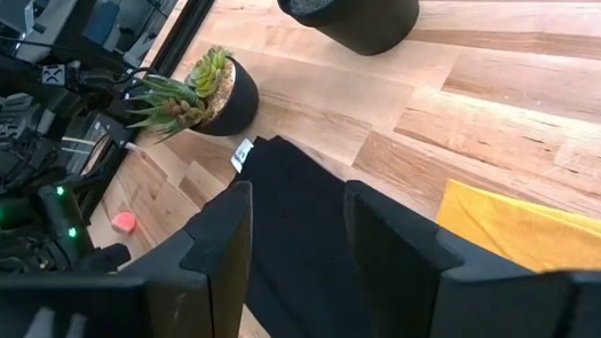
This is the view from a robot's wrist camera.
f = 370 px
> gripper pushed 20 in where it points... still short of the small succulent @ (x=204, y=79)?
Nope.
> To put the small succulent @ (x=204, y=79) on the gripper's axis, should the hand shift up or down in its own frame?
Move the gripper down.
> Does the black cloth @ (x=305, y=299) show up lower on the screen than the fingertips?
Yep.
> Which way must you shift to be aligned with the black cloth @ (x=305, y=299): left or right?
Looks like right.
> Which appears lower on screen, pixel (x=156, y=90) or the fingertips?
The fingertips are lower in the shot.
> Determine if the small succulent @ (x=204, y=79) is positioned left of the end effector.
Yep.
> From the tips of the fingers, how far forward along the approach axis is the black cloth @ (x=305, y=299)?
5.6 in more.
